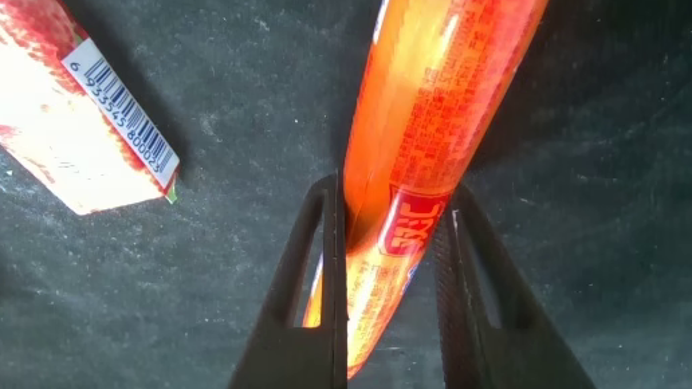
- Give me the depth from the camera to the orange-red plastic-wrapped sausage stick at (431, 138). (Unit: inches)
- The depth is 3.5 inches.
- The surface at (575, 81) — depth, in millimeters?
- That's 105 millimeters.
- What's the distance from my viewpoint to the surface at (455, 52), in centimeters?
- Maybe 7.7 centimeters.
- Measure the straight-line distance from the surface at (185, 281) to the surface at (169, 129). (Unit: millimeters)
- I'd say 73 millimeters.
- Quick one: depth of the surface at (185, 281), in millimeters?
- Estimated at 170 millimeters.
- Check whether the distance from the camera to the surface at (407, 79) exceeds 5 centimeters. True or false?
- True.
